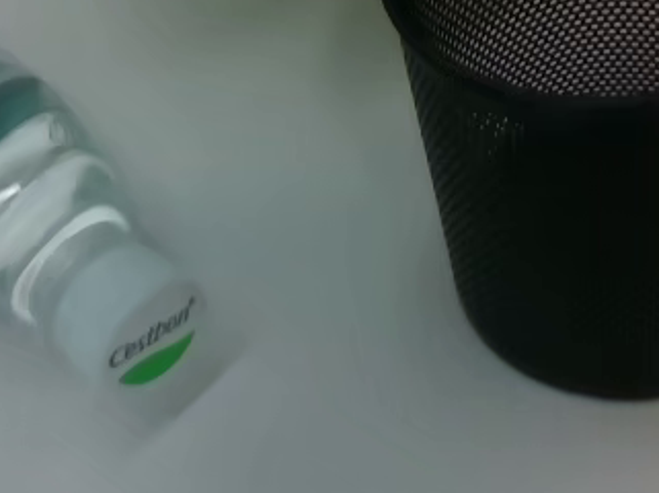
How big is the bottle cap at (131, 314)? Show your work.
Physical size ≈ 3.1 cm
Endpoints: (77, 369), (176, 270)
Apparent size = √((176 − 77)² + (369 − 270)²) = 140 px
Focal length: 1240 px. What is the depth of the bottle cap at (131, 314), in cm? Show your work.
Depth = focal length × physical size ÷ apparent size = 1240 × 3.1 ÷ 140 = 27.5 cm
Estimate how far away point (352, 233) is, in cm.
32.3
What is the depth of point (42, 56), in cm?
38.4
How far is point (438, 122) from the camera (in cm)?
22.5
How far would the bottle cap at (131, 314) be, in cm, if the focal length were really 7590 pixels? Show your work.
Depth = focal length × physical size ÷ apparent size = 7590 × 3.1 ÷ 140 = 168.1 cm
